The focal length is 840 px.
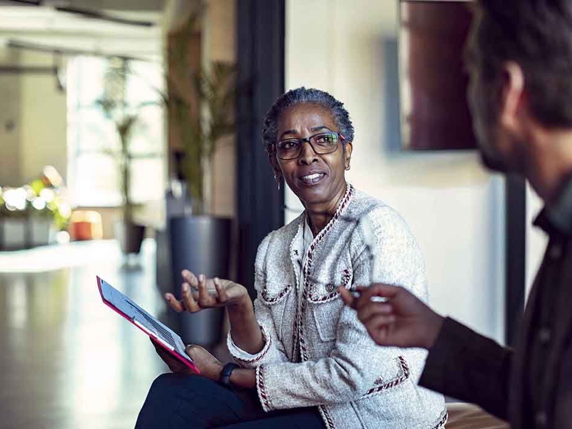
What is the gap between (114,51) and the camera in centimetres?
1686

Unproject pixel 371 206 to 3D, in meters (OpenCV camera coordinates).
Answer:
(0.19, -0.02, 1.81)

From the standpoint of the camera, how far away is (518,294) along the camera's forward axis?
4.40 meters

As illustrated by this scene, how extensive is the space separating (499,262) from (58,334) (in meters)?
3.46

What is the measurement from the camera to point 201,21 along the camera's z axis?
30.7 feet

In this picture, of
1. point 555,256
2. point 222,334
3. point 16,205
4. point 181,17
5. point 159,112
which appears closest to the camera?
point 555,256

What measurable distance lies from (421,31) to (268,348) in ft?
9.15

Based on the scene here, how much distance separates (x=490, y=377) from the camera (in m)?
1.20

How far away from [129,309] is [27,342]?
4.81 m

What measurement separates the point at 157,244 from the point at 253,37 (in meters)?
3.16

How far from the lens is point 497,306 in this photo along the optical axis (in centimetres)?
458

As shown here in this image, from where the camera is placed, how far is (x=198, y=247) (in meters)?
5.38

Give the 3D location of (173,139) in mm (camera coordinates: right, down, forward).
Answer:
(-1773, -1184, 13173)

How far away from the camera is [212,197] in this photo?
8249mm

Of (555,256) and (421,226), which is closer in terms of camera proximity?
(555,256)

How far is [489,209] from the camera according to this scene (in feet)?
14.9

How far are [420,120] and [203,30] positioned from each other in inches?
209

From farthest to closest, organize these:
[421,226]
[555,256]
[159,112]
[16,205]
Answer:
[159,112]
[16,205]
[421,226]
[555,256]

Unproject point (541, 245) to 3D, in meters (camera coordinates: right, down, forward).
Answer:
(1.39, 0.17, 4.53)

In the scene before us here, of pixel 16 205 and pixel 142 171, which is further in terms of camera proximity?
pixel 142 171

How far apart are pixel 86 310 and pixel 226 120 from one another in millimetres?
2326

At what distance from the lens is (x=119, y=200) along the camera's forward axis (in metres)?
18.6

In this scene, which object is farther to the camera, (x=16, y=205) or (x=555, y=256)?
(x=16, y=205)
